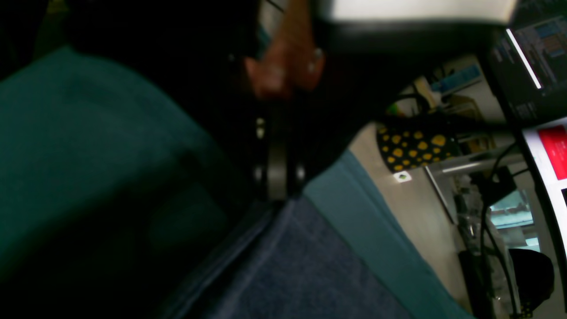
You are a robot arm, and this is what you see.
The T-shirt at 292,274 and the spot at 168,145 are 4.5 in apart.
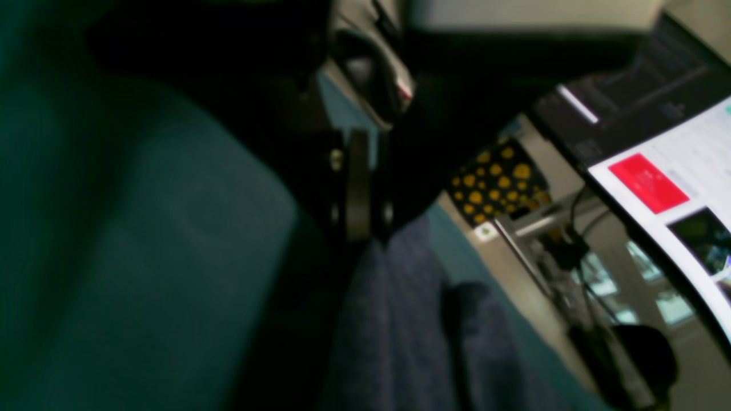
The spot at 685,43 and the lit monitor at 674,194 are 14.5 in apart.
